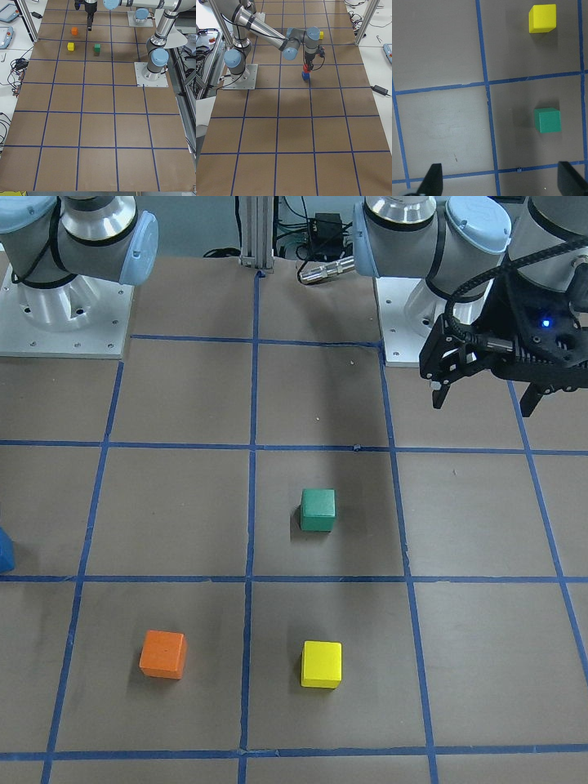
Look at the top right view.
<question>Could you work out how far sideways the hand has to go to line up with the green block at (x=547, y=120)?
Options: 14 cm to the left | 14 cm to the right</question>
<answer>14 cm to the right</answer>
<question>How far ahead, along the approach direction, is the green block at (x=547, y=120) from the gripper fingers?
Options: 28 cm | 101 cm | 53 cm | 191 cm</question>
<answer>28 cm</answer>
